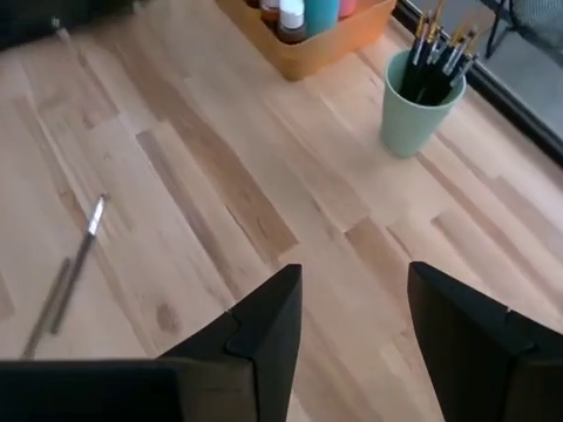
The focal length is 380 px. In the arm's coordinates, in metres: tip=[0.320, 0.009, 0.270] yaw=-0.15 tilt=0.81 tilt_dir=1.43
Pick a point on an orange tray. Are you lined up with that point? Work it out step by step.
Orange tray: at (298, 59)
Going straight down, the gripper lands at: (338, 357)
Error right in the picture ≈ -0.046 m
Error up in the picture ≈ 0.342 m
Picture right, in the arm's axes = (cos(yaw), sin(yaw)) = (cos(-0.15), sin(-0.15)) = (0.989, -0.149)
Picture up, in the arm's axes = (-sin(yaw), cos(yaw)) = (0.149, 0.989)
Move = error right × picture right + error up × picture up = -0.046 × (0.989, -0.149) + 0.342 × (0.149, 0.989) = (0.005, 0.345) m
Goal = tip + move = (0.320, 0.009) + (0.005, 0.345) = (0.325, 0.354) m
Distance to move = √(0.005² + 0.345²) = 0.345 m
Lined up (within 0.02 m)? 0.345 ≥ 0.02, so no
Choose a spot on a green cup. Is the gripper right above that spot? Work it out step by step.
Green cup: at (409, 122)
Going straight down, the gripper lands at: (338, 357)
Error right in the picture ≈ 0.076 m
Error up in the picture ≈ 0.224 m
Picture right, in the arm's axes = (cos(yaw), sin(yaw)) = (cos(-0.15), sin(-0.15)) = (0.989, -0.149)
Picture up, in the arm's axes = (-sin(yaw), cos(yaw)) = (0.149, 0.989)
Move = error right × picture right + error up × picture up = 0.076 × (0.989, -0.149) + 0.224 × (0.149, 0.989) = (0.109, 0.210) m
Goal = tip + move = (0.320, 0.009) + (0.109, 0.210) = (0.429, 0.219) m
Distance to move = √(0.109² + 0.210²) = 0.237 m
Lined up (within 0.02 m)? 0.237 ≥ 0.02, so no
